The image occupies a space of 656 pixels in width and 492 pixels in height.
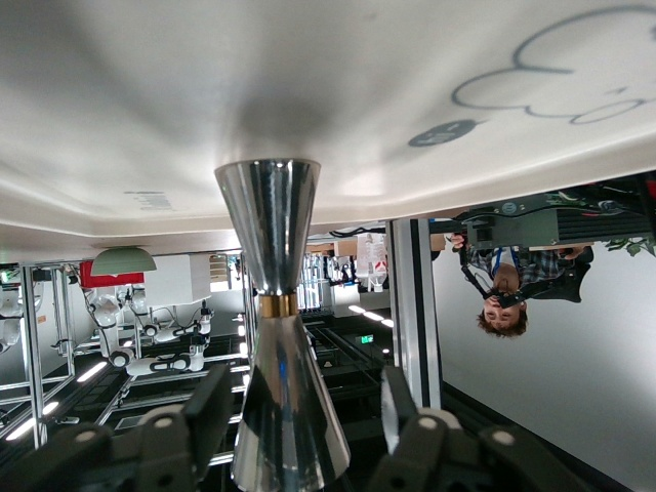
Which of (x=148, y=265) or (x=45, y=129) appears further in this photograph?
(x=148, y=265)

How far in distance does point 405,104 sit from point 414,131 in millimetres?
26

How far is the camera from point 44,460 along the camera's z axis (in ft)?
0.315

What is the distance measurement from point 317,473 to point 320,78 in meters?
0.127

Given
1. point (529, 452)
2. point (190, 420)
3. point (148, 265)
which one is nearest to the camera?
point (529, 452)

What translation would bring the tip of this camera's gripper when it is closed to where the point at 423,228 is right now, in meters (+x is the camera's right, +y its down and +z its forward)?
(0.117, -0.088, 0.291)

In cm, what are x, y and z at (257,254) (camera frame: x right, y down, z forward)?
(-2.7, 0.2, 14.7)

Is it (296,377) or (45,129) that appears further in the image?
(296,377)

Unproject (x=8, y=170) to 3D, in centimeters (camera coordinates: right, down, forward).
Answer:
(-9.8, -2.4, 12.0)

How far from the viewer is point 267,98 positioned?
8.3 centimetres

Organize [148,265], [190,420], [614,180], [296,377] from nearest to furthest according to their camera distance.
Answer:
[190,420], [296,377], [614,180], [148,265]

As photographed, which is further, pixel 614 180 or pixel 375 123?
pixel 614 180

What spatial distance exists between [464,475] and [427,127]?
0.095m

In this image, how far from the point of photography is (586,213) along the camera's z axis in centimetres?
34.4

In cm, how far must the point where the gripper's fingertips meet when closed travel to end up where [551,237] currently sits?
32.9

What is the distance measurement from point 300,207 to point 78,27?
0.099 m

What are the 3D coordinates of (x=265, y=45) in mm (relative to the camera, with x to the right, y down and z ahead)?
(-10, -32, 62)

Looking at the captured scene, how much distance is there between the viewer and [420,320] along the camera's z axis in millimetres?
453

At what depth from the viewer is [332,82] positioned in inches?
3.06

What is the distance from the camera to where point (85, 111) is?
0.082 metres

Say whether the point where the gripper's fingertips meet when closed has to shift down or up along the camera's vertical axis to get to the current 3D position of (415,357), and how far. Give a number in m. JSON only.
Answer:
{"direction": "down", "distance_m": 0.060}

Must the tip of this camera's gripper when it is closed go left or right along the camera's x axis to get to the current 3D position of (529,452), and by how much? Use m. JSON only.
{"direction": "right", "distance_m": 0.060}

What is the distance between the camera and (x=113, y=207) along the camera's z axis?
216 mm

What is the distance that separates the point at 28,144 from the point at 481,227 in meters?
0.452

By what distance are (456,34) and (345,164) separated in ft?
0.320

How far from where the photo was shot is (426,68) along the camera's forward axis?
0.075 meters

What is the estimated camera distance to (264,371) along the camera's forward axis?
0.475 ft
